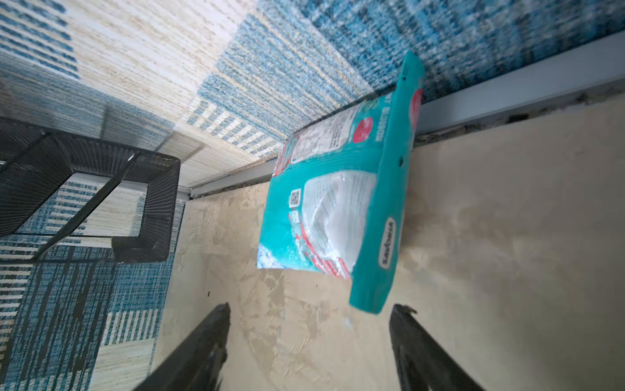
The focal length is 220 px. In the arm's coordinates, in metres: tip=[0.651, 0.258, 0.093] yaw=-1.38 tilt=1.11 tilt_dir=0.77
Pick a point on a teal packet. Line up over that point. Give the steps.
Teal packet: pixel (333, 220)
Going straight down, the gripper lands at: (386, 310)
Offset right in the image ≈ -0.006 m
Offset up in the image ≈ 0.047 m
Image right, in the arm's axes = (cos(yaw), sin(yaw)) = (cos(-1.38), sin(-1.38)) = (0.190, -0.982)
Image up, in the arm's axes = (-sin(yaw), cos(yaw)) = (0.982, 0.190)
Move = offset right × image right + offset up × image up = -0.006 × (0.190, -0.982) + 0.047 × (0.982, 0.190) = (0.045, 0.015) m
New position = tip + move = (0.651, 0.258) + (0.045, 0.015) = (0.696, 0.273) m
Length of the move = √(0.045² + 0.015²) = 0.047 m
Lined up to begin with (within 0.02 m)? 0.047 ≥ 0.02, so no
